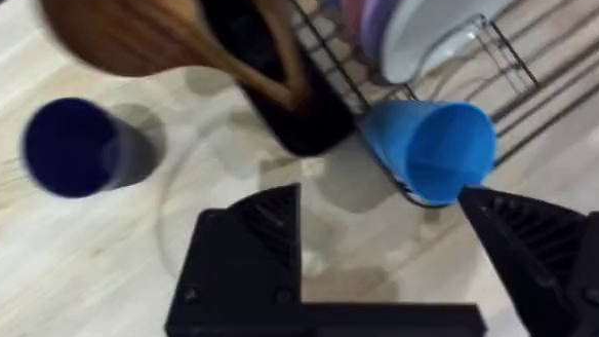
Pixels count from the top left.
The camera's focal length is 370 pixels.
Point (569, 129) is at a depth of 39.4 centimetres.
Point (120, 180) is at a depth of 29.0 centimetres.
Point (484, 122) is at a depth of 27.5 centimetres.
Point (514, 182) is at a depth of 39.0 centimetres.
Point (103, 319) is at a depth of 37.0 centimetres.
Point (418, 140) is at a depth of 35.9 centimetres.
